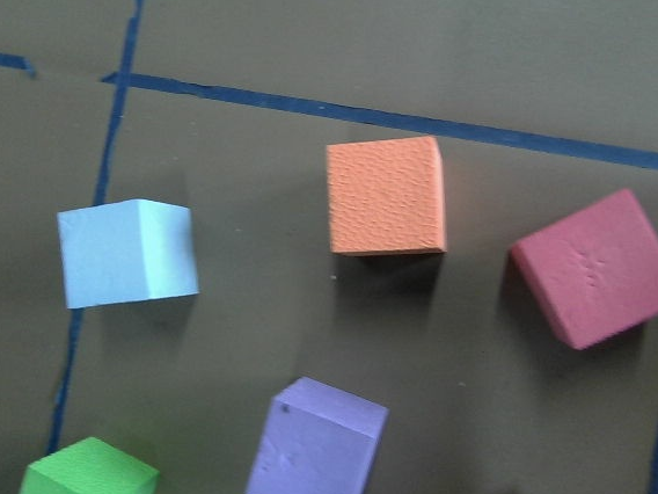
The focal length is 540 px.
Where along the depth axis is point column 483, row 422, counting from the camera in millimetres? 305 millimetres
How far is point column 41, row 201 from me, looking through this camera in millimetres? 400 millimetres
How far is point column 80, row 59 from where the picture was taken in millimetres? 395 millimetres
